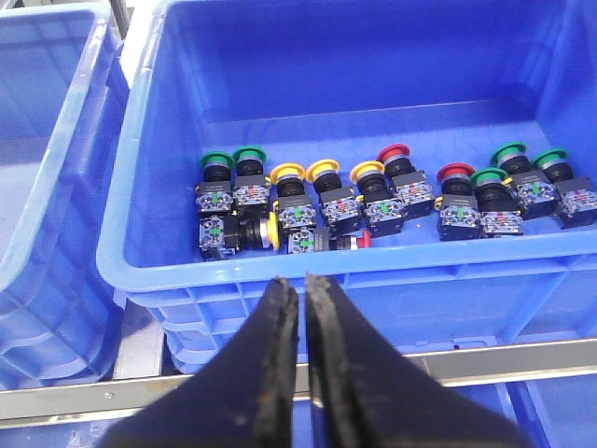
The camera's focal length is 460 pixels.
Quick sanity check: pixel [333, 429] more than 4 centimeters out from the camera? yes
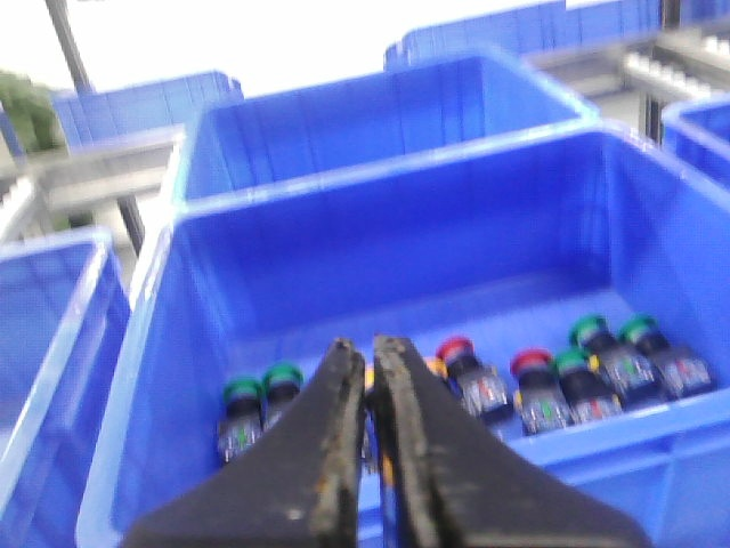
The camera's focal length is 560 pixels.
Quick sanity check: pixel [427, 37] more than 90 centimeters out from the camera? yes
